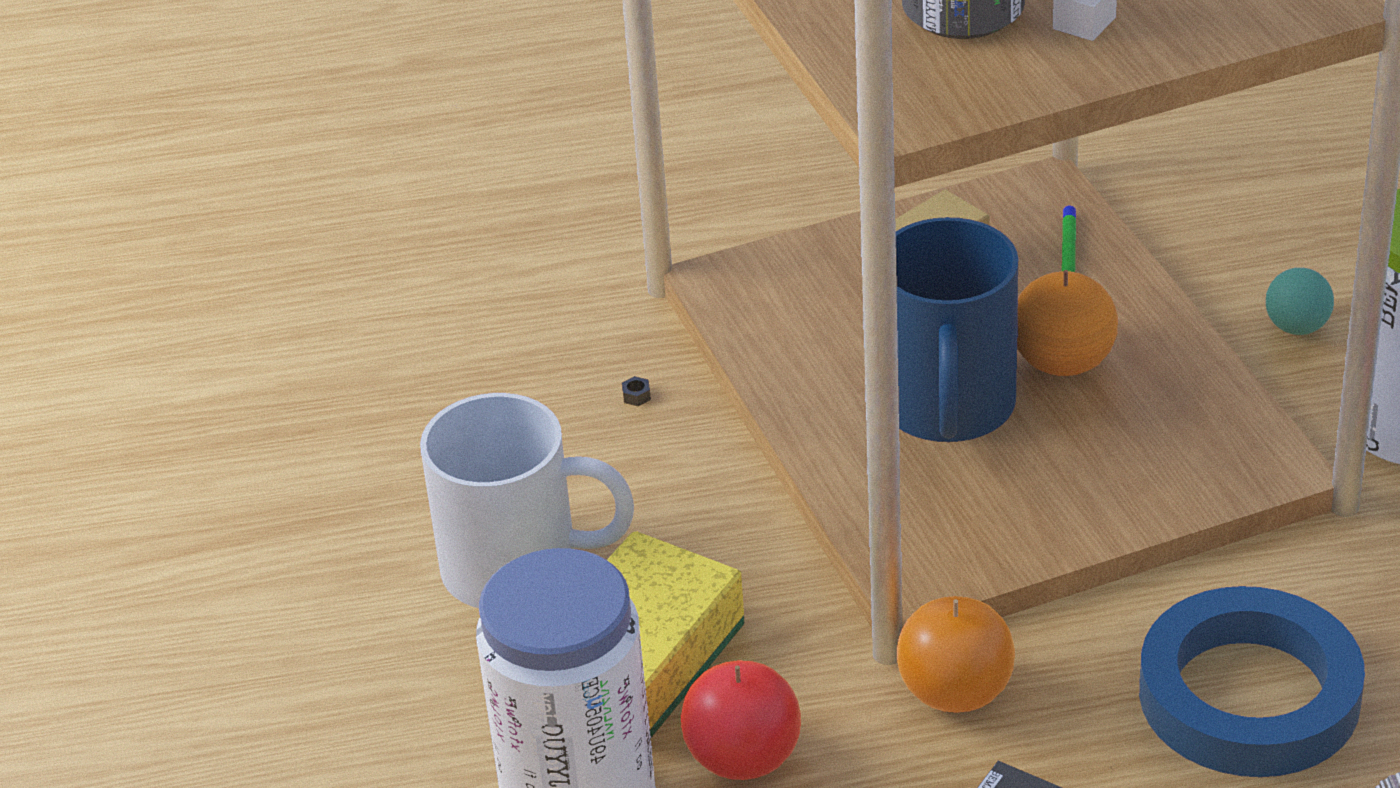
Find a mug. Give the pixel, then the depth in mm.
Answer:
[955,336], 1592 mm

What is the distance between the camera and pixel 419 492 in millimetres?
1674

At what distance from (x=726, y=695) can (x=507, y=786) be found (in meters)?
0.118

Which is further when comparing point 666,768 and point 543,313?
point 543,313

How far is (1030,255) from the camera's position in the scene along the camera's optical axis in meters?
1.781

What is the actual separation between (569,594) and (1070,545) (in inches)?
12.88

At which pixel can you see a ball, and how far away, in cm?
(1299, 301), 170.9 cm

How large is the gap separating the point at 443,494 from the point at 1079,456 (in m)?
0.359

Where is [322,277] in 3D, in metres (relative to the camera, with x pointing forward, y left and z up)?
(1.833, 0.236, 0.073)

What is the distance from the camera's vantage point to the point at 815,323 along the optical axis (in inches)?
68.61

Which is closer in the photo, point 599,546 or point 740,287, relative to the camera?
point 599,546

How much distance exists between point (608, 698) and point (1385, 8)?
498 mm

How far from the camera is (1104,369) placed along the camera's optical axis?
169.5 centimetres

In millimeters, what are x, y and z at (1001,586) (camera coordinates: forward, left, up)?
(1564, -161, -103)

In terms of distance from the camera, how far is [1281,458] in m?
1.629

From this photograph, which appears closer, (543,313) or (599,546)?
(599,546)

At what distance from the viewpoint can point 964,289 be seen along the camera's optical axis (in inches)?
66.01

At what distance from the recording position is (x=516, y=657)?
1.370 metres

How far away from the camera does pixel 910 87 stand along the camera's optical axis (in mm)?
1392
